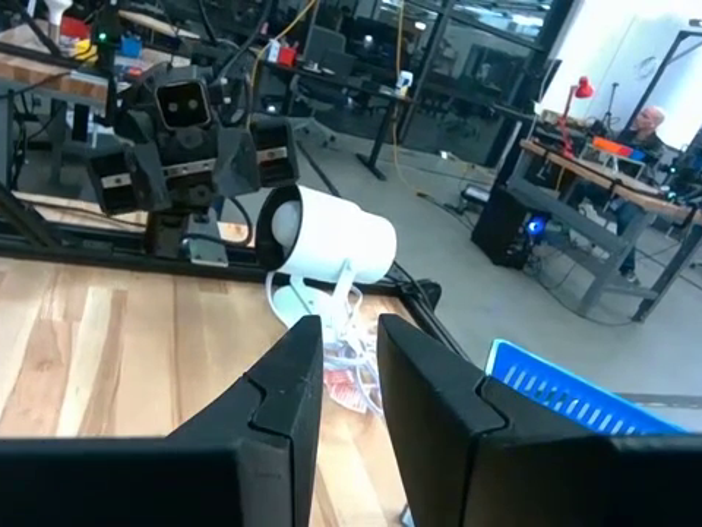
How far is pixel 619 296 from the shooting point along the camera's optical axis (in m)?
3.921

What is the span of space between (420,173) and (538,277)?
2.128 metres

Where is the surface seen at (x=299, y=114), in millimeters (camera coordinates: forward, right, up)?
(4807, -534, 1507)

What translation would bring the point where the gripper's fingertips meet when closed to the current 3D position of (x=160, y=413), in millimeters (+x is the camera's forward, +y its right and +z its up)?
(312, -176, -119)

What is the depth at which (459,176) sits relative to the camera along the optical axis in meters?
5.339

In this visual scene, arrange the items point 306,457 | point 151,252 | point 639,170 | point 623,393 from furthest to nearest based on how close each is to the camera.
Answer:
point 639,170 > point 623,393 > point 151,252 > point 306,457

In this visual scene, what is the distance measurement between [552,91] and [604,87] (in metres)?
0.460

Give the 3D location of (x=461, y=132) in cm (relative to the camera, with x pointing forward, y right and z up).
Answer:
(522.2, 117.7, 141.0)

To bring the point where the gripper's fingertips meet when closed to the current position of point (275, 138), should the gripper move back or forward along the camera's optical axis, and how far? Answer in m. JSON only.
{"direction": "forward", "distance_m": 0.325}

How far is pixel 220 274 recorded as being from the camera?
65.1cm

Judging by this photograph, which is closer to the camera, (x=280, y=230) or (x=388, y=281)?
(x=280, y=230)

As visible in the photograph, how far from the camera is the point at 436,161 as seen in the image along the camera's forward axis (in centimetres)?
537.5

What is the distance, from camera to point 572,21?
4.472 meters

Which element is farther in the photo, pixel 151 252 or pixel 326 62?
pixel 326 62

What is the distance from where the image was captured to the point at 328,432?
0.474m

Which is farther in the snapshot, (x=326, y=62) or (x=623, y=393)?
(x=326, y=62)

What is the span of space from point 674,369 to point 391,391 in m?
3.596

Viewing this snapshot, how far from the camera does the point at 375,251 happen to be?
58.4cm

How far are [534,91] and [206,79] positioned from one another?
488.3 centimetres

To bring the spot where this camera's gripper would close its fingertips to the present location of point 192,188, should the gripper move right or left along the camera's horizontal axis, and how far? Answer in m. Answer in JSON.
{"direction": "left", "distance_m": 0.153}

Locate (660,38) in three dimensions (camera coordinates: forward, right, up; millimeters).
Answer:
(3979, 2476, 1804)

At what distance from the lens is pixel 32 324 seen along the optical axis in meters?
0.461

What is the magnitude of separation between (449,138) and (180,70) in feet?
16.717

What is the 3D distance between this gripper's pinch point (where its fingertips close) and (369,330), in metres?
0.544

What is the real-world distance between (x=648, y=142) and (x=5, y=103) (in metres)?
3.936

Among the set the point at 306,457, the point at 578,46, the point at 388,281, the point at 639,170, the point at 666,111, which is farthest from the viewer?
the point at 578,46

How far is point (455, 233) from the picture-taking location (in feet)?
13.312
